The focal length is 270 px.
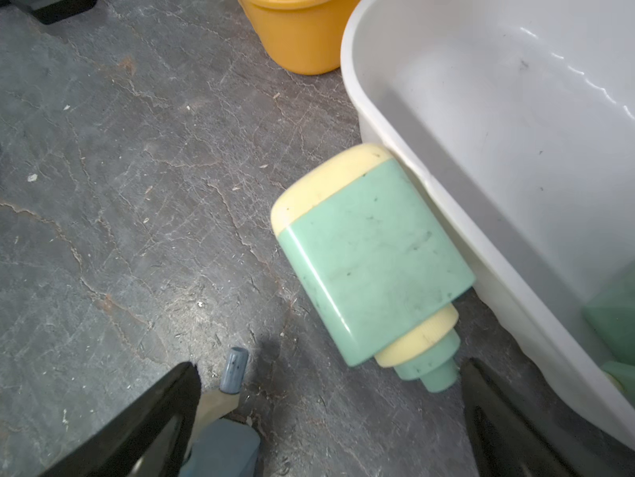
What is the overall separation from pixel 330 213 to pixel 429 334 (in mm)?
50

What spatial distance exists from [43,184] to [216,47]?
16.8 centimetres

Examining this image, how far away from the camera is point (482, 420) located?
0.08 meters

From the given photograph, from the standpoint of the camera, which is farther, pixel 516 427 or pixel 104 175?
pixel 104 175

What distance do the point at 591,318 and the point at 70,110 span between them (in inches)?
15.12

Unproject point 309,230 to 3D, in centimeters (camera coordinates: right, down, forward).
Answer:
(-0.3, -0.3, 9.5)

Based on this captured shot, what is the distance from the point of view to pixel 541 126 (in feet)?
0.55

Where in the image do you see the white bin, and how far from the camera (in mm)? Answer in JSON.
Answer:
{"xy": [528, 144], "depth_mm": 166}

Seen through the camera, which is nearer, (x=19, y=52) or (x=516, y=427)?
(x=516, y=427)

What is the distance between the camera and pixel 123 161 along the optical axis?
0.683 ft

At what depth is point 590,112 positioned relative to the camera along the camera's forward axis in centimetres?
16.3

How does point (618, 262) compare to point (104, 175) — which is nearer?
point (618, 262)

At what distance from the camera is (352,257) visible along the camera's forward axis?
0.09 metres

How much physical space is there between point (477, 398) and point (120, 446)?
100 mm

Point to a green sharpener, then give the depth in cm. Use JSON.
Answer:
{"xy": [372, 255], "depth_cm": 9.1}

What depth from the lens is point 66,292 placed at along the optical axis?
7.58 inches

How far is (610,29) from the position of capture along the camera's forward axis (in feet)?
0.49

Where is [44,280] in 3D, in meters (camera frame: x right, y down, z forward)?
(-0.193, 0.028, 0.197)

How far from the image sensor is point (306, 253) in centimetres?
9.4
